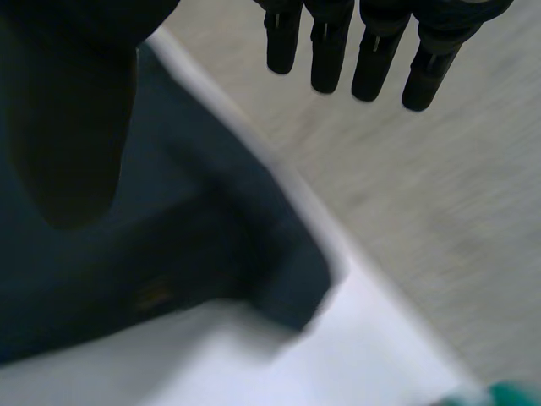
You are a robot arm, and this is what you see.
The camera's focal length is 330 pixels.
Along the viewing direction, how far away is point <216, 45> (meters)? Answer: ~0.734 meters
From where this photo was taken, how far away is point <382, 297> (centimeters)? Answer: ~62.6 centimeters
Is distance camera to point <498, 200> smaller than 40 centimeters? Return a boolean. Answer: false
